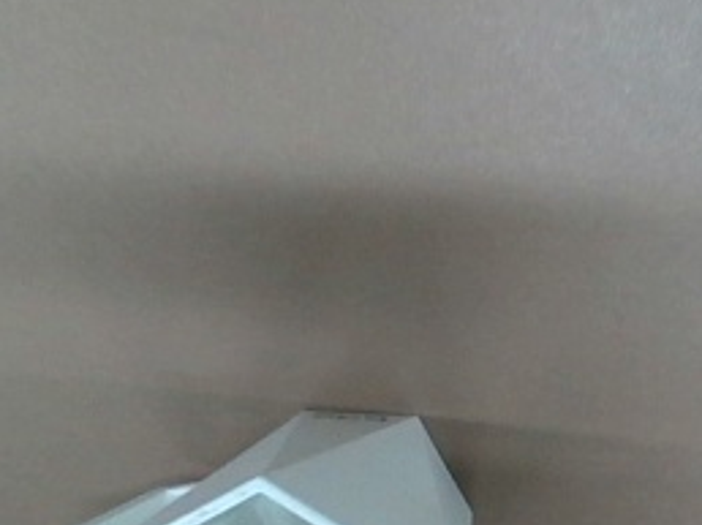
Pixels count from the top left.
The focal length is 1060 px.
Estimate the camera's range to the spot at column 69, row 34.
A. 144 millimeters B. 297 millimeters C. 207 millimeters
B

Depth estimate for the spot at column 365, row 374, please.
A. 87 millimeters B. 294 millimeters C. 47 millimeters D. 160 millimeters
B

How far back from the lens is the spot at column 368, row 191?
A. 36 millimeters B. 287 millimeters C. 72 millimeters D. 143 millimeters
B

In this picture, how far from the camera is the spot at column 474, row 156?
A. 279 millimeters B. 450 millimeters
A

